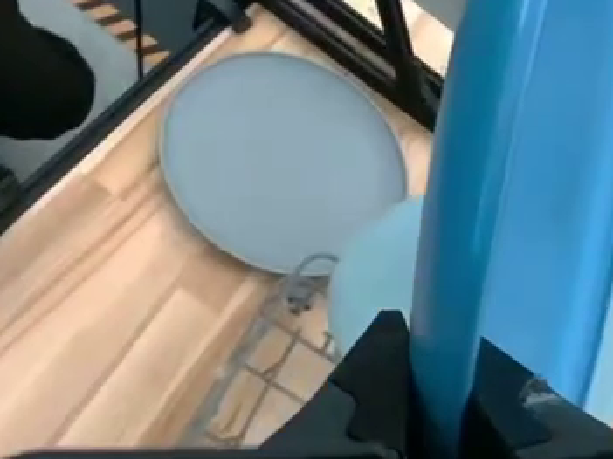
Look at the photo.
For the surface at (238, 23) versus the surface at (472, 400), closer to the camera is the surface at (472, 400).
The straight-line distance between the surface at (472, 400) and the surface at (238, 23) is 66.6 cm.
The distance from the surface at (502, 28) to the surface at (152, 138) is 54.1 cm.
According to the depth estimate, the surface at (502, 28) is 7.0 cm from the camera.
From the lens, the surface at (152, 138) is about 57.8 cm away.
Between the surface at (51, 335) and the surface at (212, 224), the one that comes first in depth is the surface at (51, 335).
